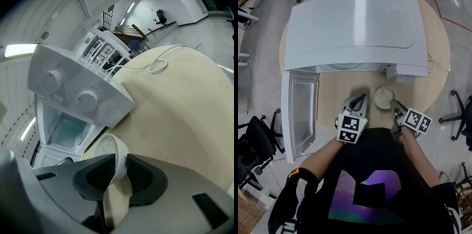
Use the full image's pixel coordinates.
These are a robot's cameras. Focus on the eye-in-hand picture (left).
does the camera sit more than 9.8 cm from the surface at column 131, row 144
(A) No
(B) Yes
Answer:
(B) Yes
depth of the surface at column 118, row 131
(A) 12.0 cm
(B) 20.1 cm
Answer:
(B) 20.1 cm
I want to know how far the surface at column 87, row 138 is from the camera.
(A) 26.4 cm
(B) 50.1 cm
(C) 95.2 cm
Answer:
(A) 26.4 cm
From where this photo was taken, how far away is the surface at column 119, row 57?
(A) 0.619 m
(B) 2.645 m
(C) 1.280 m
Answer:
(B) 2.645 m
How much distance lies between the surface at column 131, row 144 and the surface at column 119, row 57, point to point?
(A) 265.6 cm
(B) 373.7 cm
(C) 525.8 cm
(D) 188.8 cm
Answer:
(B) 373.7 cm
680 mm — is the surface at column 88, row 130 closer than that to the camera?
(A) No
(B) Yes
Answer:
(B) Yes
